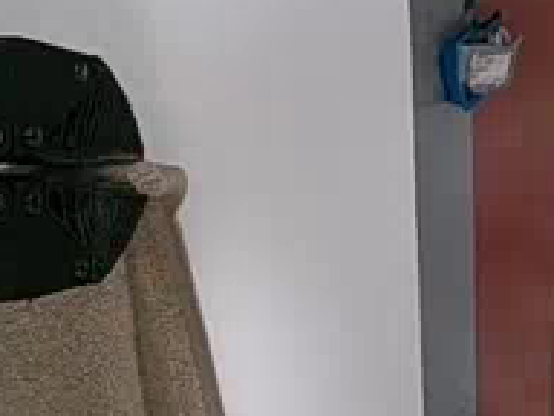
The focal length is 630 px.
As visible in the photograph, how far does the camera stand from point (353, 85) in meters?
0.408

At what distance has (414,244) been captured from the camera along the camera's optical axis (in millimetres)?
484

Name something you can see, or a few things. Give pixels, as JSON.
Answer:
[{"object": "towel", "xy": [15, 403]}]

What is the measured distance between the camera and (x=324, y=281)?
417 millimetres

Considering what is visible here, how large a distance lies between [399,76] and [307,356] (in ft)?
0.674

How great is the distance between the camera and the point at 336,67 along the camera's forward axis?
39.3cm

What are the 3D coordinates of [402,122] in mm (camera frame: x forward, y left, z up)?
(452, -93, 63)

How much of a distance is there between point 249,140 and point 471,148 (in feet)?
6.426

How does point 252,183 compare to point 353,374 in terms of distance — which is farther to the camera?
point 353,374

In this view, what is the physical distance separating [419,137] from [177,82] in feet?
5.522

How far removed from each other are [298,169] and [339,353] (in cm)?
14.0

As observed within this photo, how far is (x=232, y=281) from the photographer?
361 mm

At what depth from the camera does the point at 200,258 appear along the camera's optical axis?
34.2cm

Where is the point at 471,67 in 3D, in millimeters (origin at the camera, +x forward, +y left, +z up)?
(1863, -605, 435)

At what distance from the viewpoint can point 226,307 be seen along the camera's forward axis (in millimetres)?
361

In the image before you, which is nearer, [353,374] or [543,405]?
[353,374]

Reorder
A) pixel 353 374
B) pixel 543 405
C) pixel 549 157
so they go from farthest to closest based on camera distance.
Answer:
pixel 543 405, pixel 549 157, pixel 353 374

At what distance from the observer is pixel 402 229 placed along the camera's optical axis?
47.2cm
